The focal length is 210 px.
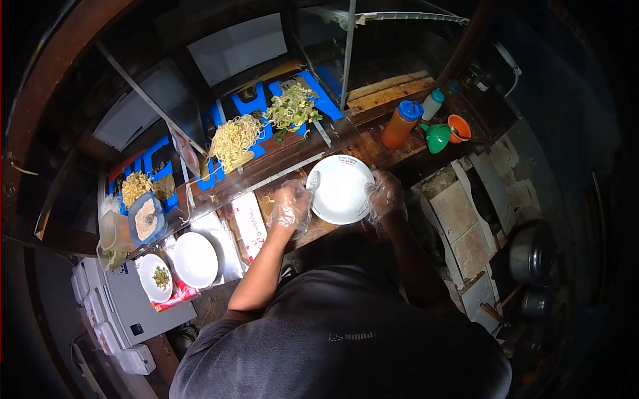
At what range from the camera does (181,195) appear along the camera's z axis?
17.78 inches

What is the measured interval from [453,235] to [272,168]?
2.927ft

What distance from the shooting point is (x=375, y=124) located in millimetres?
629

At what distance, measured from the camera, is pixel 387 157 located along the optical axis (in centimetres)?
60.6

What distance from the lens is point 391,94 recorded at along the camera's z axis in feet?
1.717

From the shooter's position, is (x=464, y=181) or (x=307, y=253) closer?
(x=464, y=181)

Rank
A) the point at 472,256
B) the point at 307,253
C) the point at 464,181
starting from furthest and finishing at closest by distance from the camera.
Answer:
the point at 307,253, the point at 464,181, the point at 472,256

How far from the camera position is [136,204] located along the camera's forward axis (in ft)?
1.314

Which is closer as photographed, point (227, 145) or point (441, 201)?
point (227, 145)

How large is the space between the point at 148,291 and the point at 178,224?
1.180 ft

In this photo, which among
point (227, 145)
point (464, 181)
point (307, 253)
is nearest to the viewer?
point (227, 145)

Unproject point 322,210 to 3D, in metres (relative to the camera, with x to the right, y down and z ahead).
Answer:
(0.020, 0.031, 0.473)

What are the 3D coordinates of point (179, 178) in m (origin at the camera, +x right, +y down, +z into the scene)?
(-0.363, -0.051, 0.468)

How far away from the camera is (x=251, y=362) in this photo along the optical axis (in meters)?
0.157

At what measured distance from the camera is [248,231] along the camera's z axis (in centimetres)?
54.8

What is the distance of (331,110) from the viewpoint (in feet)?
1.648

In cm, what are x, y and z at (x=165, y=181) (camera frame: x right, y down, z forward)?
(-41.5, -4.3, 46.5)

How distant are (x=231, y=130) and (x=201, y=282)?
1.355 ft

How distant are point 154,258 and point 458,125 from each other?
1.170m

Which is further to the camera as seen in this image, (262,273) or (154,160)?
(154,160)

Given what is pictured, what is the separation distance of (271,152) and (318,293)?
0.331 m

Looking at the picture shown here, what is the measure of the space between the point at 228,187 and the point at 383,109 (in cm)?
48.3

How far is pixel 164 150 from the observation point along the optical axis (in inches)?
19.51
